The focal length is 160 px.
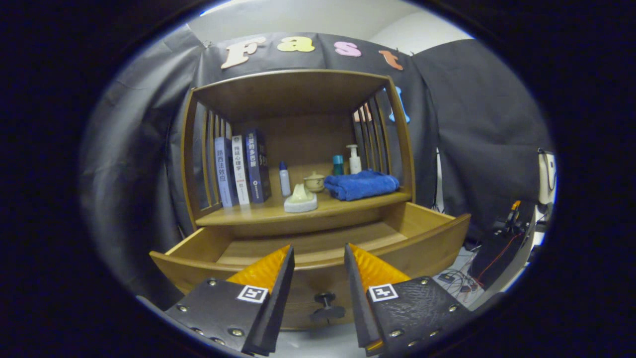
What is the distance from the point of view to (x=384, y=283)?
75 mm

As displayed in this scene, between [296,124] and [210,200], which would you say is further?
[296,124]

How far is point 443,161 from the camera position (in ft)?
3.059

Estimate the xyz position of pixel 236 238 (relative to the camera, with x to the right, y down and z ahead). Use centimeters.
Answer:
(-27.6, 19.6, 45.1)

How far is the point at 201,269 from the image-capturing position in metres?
0.140

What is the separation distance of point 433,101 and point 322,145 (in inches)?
42.62

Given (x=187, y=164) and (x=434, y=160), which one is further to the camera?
(x=434, y=160)

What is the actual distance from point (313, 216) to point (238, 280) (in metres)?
0.260

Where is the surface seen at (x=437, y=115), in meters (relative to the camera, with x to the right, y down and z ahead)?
(0.887, -0.623, 0.904)

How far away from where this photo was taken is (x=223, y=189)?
459mm

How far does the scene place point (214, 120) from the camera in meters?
0.432

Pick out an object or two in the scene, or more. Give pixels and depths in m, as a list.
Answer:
- drawer (318, 243): 0.407 m
- towel (361, 185): 0.394 m

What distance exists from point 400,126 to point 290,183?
1.599 ft

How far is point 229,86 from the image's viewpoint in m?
0.307

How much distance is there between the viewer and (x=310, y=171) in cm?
68.8

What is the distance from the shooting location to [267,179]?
0.610 metres

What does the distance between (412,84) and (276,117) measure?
105.2cm

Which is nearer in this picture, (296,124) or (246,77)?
(246,77)
